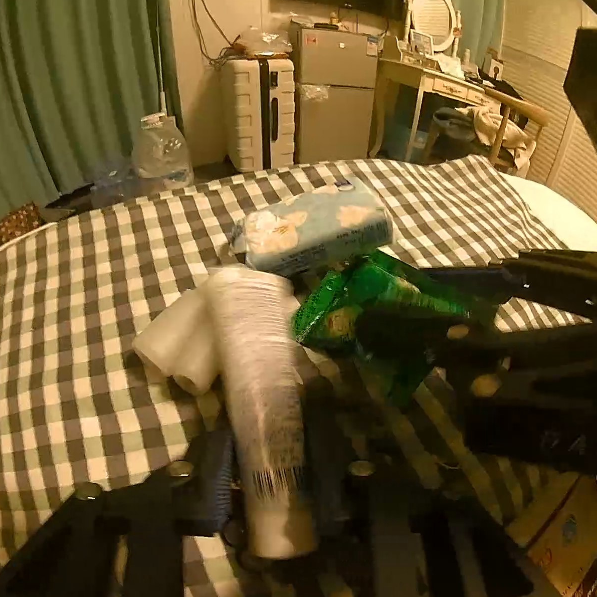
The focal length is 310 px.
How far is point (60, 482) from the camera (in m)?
0.097
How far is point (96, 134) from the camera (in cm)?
121.0
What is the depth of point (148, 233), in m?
0.177
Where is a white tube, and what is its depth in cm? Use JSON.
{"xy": [247, 300], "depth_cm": 12.1}
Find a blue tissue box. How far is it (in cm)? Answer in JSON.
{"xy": [339, 221], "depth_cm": 12.7}
